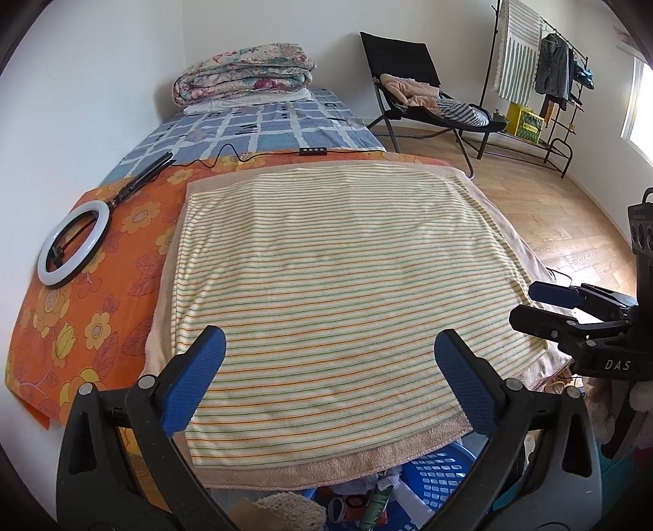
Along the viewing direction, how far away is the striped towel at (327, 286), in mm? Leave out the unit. 311
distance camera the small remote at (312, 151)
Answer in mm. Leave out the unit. 581
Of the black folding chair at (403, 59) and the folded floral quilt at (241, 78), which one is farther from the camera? black folding chair
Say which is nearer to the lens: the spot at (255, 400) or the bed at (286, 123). spot at (255, 400)
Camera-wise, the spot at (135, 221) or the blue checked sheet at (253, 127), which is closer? spot at (135, 221)
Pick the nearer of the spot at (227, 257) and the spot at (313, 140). spot at (227, 257)
